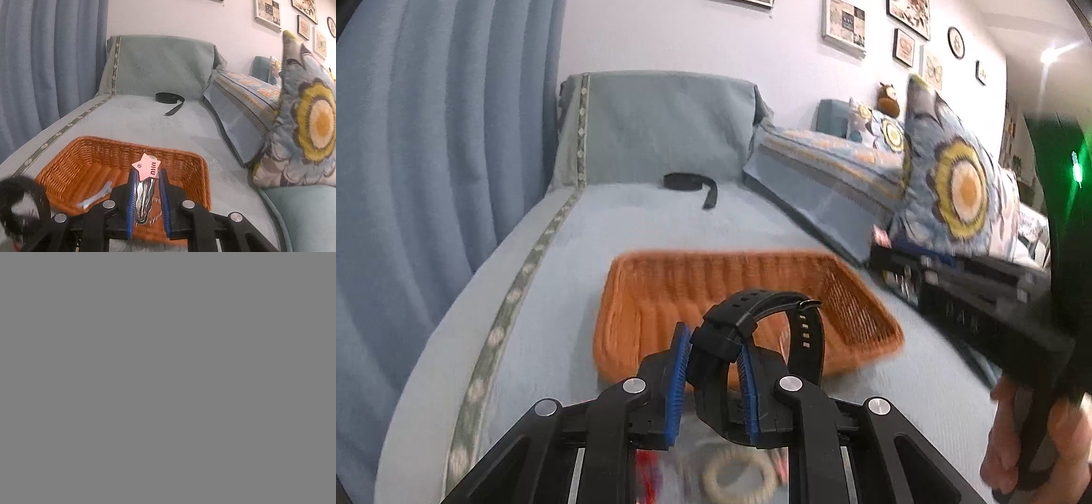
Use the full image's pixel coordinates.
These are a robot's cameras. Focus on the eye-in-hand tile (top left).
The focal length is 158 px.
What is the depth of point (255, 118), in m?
0.417
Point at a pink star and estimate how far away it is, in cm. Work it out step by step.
Location: (148, 167)
Endpoints: (142, 155), (154, 178)
Span in pixels = √((154 - 142)² + (178 - 155)²) = 26 px
Actual span ≈ 2.1 cm
Depth = focal length · actual span / span in pixels = 158 · 2.1 / 26 = 12.8 cm
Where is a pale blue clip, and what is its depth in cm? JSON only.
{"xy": [95, 198], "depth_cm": 25.5}
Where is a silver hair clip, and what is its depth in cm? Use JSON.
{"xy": [145, 198], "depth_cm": 11.4}
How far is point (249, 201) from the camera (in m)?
0.290
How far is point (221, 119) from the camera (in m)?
0.664
